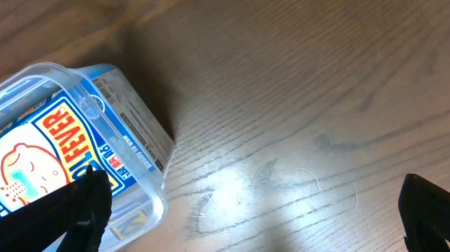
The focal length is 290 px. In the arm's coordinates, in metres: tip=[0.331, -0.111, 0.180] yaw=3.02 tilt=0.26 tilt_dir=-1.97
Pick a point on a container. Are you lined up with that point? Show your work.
Container: at (55, 100)
Spot straight below the gripper: (241, 88)
Offset right in the image ≈ -0.147 m
Offset up in the image ≈ 0.001 m
Image right, in the arm's axes = (cos(yaw), sin(yaw)) = (cos(3.02), sin(3.02)) = (-0.993, 0.121)
Image up, in the arm's axes = (-sin(yaw), cos(yaw)) = (-0.121, -0.993)
Move = offset right × image right + offset up × image up = -0.147 × (-0.993, 0.121) + 0.001 × (-0.121, -0.993) = (0.146, -0.019) m
Target = tip + move = (0.331, -0.111) + (0.146, -0.019) = (0.477, -0.130) m
Distance to move = √(0.146² + (-0.019)²) = 0.147 m
Lined up (within 0.02 m)? 0.147 ≥ 0.02, so no
